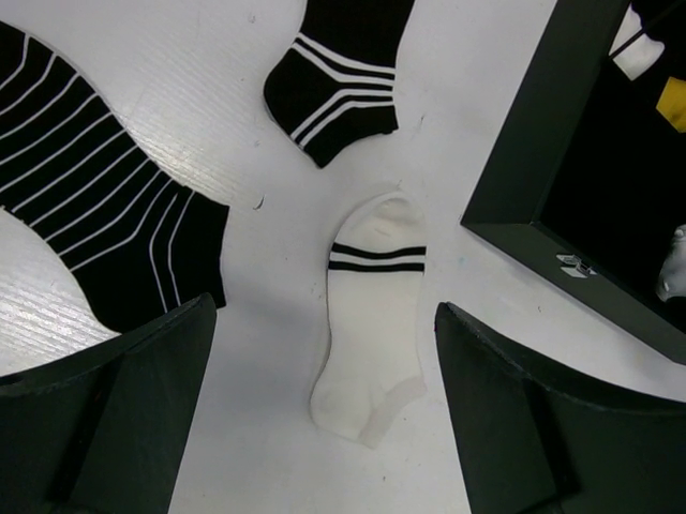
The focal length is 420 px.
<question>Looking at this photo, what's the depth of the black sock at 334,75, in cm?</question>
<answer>29.4 cm</answer>
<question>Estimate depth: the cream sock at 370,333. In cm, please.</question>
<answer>32.2 cm</answer>
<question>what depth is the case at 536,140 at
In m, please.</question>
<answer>0.312 m</answer>
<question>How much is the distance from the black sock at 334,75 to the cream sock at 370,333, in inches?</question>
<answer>7.5 in</answer>
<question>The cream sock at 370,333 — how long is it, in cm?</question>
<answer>19.3 cm</answer>
